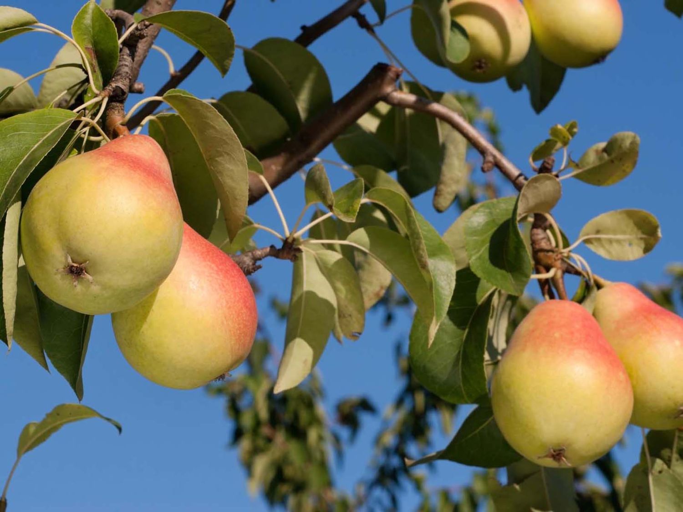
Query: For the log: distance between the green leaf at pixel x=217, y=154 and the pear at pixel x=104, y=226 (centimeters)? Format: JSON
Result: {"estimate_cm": 9.3}
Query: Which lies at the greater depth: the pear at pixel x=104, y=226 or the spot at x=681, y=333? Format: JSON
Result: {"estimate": "spot at x=681, y=333"}
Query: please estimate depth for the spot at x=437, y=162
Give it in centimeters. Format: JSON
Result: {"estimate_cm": 81.4}
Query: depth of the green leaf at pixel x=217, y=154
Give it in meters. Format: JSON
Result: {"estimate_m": 0.549}
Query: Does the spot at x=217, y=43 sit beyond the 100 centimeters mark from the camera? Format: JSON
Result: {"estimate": false}
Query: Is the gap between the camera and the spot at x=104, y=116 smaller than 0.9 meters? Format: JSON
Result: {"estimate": true}
